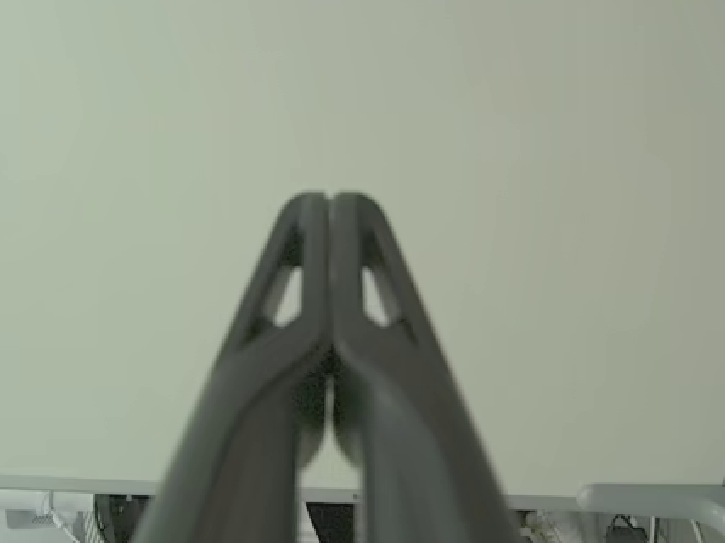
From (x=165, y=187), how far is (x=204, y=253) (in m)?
0.083

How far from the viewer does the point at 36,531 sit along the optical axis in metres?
1.236

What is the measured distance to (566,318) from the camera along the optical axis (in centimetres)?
88.1

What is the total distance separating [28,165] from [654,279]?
2.050ft

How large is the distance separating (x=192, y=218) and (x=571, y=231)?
37.0 centimetres

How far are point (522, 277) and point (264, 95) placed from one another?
320 mm

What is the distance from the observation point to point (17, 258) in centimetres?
83.8

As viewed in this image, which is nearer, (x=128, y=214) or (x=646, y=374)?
(x=128, y=214)

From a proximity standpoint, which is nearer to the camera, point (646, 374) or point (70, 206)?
point (70, 206)

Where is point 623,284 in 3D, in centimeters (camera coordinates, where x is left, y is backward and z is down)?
(-26.3, -85.7, 1.2)

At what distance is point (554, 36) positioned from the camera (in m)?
0.705

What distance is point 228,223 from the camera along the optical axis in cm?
81.5

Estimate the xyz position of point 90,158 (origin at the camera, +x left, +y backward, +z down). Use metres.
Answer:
(0.257, -0.771, -0.106)

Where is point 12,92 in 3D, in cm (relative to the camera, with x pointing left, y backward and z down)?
(31.8, -73.1, -16.2)

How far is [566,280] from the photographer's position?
85.5 cm

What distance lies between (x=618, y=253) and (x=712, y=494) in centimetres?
37.3

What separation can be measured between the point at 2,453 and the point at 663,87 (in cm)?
83.3

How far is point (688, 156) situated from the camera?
77.3 centimetres

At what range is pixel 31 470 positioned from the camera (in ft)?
3.329

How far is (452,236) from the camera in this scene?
823 millimetres
